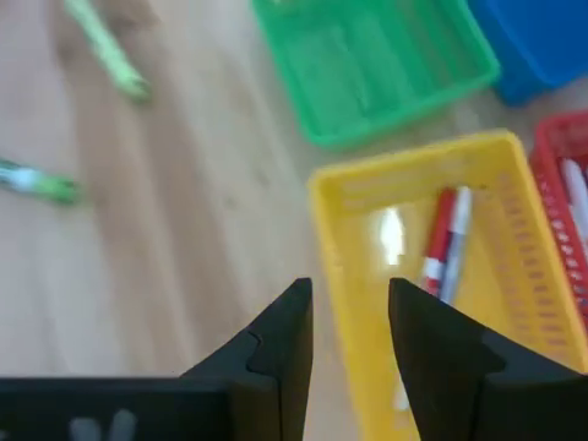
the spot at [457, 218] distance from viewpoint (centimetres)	24
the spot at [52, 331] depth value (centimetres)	27
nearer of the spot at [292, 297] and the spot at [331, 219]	spot at [292, 297]
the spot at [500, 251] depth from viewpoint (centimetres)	23
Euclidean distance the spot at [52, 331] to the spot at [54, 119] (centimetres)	15
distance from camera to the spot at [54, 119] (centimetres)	30
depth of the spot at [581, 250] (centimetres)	19
